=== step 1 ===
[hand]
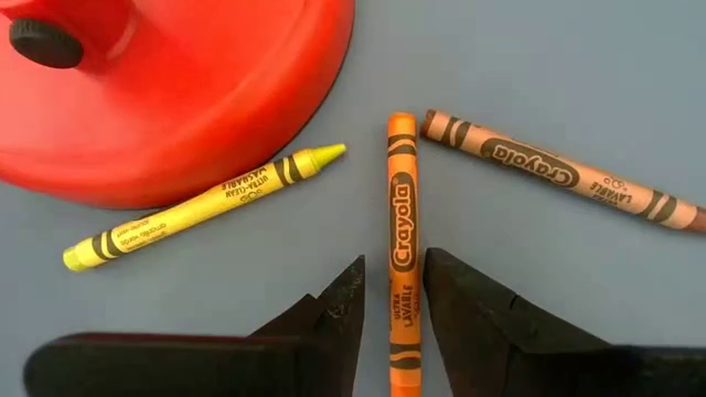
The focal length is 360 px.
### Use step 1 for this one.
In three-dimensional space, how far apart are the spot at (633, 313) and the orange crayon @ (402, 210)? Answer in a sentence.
The distance separating the spot at (633, 313) and the orange crayon @ (402, 210) is roughly 67 mm.

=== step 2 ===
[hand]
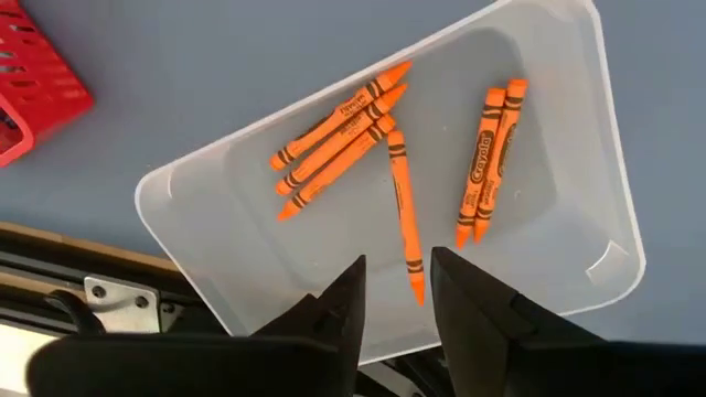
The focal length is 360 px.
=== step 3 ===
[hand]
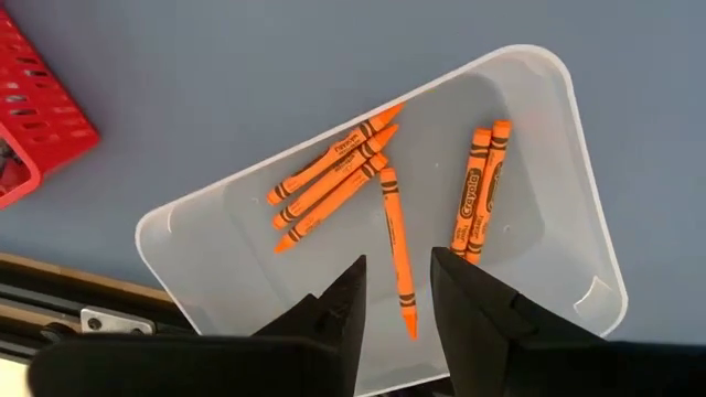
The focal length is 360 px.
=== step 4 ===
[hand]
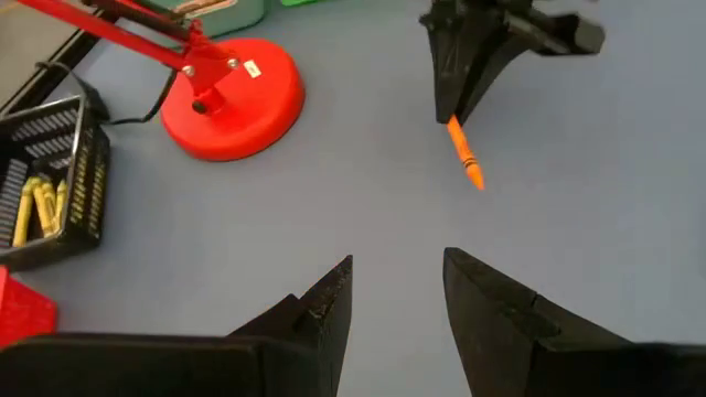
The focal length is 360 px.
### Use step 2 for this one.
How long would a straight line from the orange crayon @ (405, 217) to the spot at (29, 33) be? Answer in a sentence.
The orange crayon @ (405, 217) and the spot at (29, 33) are 216 mm apart.

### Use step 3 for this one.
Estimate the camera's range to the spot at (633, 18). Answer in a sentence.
The z-distance from the camera to the spot at (633, 18) is 164 mm.

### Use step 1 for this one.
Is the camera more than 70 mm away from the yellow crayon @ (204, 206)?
Yes

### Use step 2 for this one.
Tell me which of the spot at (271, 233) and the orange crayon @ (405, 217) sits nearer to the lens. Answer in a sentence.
Comparing how far the spot at (271, 233) and the orange crayon @ (405, 217) are from the camera, the nearer is the orange crayon @ (405, 217).

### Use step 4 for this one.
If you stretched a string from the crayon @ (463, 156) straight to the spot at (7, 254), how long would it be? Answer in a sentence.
The 3D distance between the crayon @ (463, 156) and the spot at (7, 254) comes to 363 mm.

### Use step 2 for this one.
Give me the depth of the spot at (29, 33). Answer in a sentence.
Relative to the camera, the spot at (29, 33) sits at a depth of 181 mm.

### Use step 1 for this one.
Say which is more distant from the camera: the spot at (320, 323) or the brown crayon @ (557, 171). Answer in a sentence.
Of the spot at (320, 323) and the brown crayon @ (557, 171), the more remote from the camera is the brown crayon @ (557, 171).

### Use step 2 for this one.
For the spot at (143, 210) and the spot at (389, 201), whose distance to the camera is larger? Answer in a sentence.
Of the spot at (143, 210) and the spot at (389, 201), the one farther from the camera is the spot at (389, 201).

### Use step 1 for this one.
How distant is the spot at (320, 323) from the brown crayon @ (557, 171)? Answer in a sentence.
From the brown crayon @ (557, 171) to the spot at (320, 323) it is 76 mm.

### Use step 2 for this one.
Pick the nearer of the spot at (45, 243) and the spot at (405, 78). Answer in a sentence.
Looking at the spot at (45, 243) and the spot at (405, 78), what sits nearer the lens is the spot at (405, 78).

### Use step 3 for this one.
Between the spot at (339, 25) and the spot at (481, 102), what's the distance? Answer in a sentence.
distance from the spot at (339, 25) to the spot at (481, 102) is roughly 82 mm

